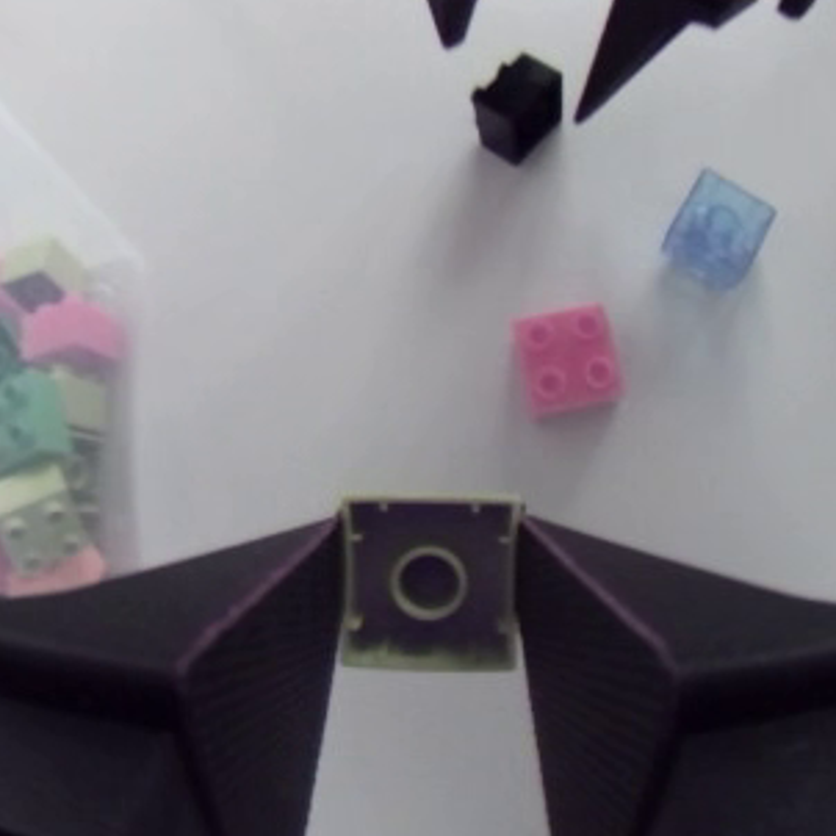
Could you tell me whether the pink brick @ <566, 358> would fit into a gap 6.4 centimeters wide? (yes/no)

yes

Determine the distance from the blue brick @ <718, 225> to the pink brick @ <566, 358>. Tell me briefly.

It comes to 7.3 centimeters.

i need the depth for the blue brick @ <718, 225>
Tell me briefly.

Roughly 19.9 centimeters from the viewpoint.

